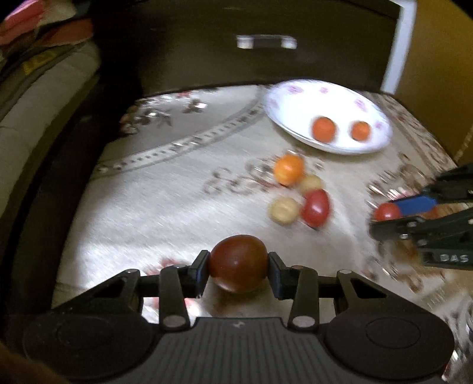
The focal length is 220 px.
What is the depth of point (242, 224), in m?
0.199
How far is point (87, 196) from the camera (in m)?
0.219
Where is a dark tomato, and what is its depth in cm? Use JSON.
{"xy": [239, 262], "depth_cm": 12.5}
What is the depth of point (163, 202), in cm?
21.5
